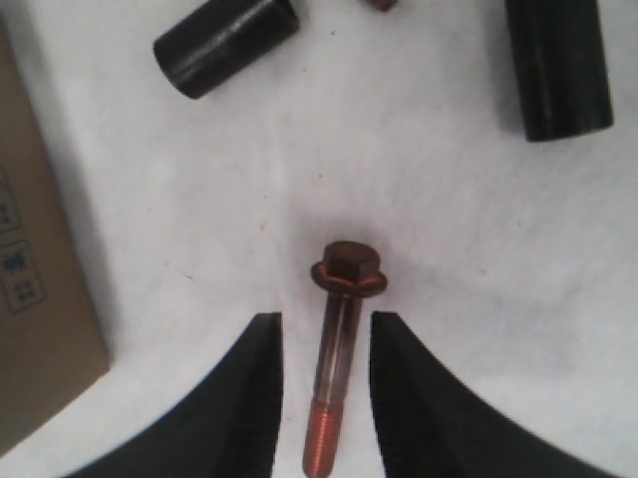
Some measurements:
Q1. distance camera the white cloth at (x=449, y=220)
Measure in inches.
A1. About 5.1 inches.

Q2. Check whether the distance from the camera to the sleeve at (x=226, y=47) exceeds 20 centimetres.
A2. no

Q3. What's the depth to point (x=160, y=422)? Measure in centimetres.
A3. Close to 7.3 centimetres.

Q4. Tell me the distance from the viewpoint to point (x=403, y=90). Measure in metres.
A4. About 0.126 metres.

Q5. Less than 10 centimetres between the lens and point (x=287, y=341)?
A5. no

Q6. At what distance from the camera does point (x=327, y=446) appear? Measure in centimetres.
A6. 14.4 centimetres, roughly.

